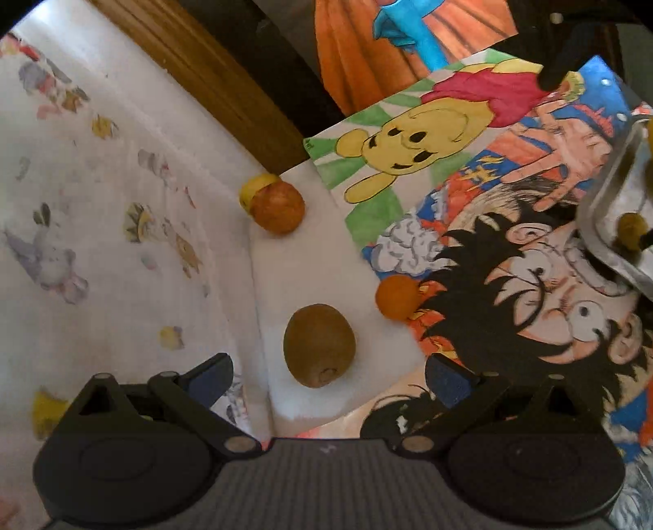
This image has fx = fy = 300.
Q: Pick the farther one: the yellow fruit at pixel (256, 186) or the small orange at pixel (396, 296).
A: The yellow fruit.
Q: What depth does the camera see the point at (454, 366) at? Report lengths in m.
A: Roughly 0.117 m.
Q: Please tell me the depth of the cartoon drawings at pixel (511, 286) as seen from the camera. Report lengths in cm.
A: Roughly 17.6 cm.
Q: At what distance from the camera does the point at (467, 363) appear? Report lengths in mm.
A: Roughly 169 mm.
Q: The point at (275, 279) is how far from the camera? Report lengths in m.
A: Roughly 0.328 m.
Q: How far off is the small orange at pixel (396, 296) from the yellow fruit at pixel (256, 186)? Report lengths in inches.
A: Roughly 10.2 in.
